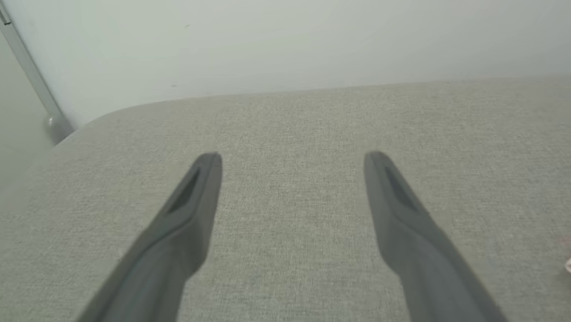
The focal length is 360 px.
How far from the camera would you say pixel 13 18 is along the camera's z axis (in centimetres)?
66.5

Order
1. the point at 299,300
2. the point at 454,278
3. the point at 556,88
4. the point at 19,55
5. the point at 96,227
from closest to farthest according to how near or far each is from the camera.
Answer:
the point at 454,278
the point at 299,300
the point at 96,227
the point at 556,88
the point at 19,55

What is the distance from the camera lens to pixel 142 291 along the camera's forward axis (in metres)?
0.070

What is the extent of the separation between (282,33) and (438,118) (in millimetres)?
347

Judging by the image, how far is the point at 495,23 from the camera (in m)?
0.514

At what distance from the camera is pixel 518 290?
185mm

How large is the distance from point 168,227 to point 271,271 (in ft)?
0.501

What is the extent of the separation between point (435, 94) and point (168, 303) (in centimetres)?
36.4

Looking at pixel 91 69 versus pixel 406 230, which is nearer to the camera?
pixel 406 230

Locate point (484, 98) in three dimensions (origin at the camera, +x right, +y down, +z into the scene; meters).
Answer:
(0.202, -0.063, 0.349)

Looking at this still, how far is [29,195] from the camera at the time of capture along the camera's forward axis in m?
0.354

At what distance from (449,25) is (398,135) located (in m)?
0.324

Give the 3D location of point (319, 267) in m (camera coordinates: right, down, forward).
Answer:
(0.021, 0.063, 0.219)

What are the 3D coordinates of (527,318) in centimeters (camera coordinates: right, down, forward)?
(12.0, 7.9, 17.4)

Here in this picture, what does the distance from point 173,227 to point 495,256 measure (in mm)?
194

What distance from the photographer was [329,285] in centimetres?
20.9

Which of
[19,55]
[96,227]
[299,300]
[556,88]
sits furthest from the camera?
[19,55]

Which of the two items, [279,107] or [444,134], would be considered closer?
[444,134]

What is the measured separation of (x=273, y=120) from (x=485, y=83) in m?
0.239

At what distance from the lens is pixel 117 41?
65.9 cm

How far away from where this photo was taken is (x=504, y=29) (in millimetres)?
518

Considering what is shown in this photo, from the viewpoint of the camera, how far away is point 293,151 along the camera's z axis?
12.64 inches
